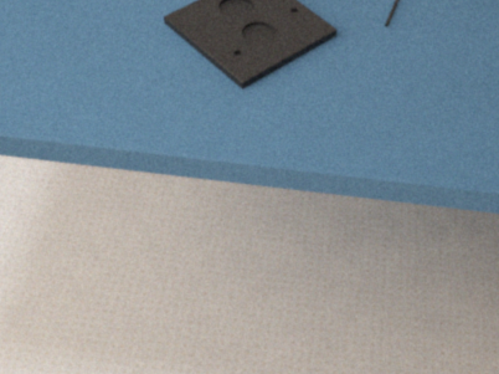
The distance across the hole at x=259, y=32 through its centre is 3.3 centimeters.
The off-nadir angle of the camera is 39 degrees.
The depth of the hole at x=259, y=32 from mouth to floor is 0.4 centimeters.
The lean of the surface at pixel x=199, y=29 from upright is 90 degrees.
